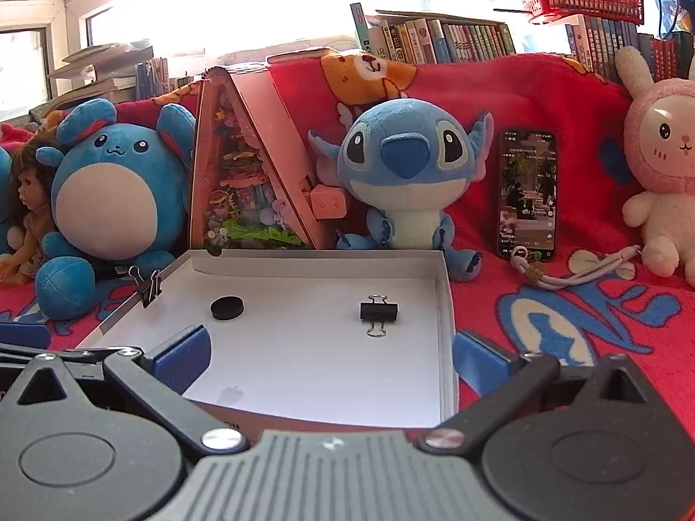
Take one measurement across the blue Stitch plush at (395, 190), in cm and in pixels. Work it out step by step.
Physical size: about 16.0 cm
Edges: (390, 247), (404, 98)
Apparent size = sqrt((404 - 390)^2 + (247 - 98)^2) = 150 px
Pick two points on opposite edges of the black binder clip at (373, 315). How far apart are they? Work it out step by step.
Physical size: about 3.3 cm
Edges: (360, 315), (396, 315)
Apparent size = 396 - 360 = 36 px
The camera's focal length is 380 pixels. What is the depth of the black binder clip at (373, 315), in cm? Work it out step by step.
Distance = focal length * physical size / apparent size = 380 * 3.3 / 36 = 34.8 cm
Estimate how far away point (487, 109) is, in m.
0.45
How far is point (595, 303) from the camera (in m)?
0.32
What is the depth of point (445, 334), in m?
0.29
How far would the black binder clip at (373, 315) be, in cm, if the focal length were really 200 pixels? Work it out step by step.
Distance = focal length * physical size / apparent size = 200 * 3.3 / 36 = 18.3 cm
